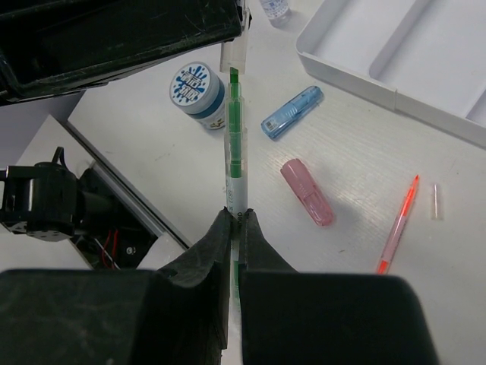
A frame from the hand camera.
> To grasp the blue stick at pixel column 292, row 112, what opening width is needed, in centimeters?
~2.6cm
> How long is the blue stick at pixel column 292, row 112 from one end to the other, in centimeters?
~8.4cm
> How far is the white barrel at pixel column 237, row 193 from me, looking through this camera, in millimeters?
~134mm
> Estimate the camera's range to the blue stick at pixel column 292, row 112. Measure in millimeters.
~366mm
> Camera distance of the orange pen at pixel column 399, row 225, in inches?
~11.6in
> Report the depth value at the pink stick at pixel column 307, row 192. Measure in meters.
~0.333m
